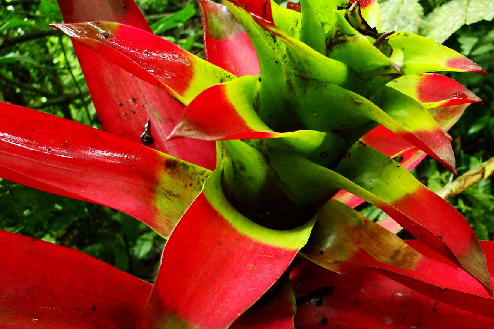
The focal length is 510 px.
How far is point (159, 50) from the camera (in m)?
0.24
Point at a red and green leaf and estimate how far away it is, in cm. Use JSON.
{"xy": [394, 202], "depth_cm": 23.5}
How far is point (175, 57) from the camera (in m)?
0.24
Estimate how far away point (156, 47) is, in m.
0.24
